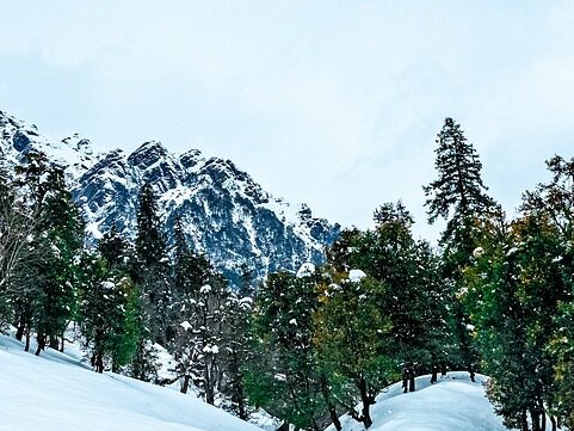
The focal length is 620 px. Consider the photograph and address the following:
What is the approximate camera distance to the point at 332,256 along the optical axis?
32.7m

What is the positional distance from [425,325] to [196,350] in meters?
29.7

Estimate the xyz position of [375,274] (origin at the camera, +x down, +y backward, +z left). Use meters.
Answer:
(2.87, -30.02, -4.21)

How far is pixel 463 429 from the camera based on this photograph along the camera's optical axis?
25381mm

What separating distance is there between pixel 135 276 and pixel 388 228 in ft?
141

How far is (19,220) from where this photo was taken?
34293 mm

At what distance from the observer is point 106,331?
4223cm

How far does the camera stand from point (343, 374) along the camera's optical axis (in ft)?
95.5

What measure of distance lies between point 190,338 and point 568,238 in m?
41.2

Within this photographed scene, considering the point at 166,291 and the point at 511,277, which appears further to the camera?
the point at 166,291

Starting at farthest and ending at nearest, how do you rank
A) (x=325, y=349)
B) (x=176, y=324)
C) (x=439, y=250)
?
(x=176, y=324), (x=439, y=250), (x=325, y=349)

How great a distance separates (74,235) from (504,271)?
98.0 ft

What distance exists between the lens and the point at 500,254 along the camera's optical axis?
941 inches

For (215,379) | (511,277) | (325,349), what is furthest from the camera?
(215,379)

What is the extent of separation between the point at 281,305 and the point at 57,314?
14752mm

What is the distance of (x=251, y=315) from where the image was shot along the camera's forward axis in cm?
4280

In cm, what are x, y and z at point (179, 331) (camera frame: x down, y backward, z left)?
(1186, -6221, 1101)

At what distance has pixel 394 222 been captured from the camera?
30813mm

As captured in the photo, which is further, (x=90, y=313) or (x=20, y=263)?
(x=90, y=313)

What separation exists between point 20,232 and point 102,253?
18131 mm

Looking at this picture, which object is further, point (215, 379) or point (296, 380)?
point (215, 379)

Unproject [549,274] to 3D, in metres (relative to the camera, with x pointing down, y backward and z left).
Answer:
(2.10, -22.16, -9.19)

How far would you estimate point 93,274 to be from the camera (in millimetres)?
42781
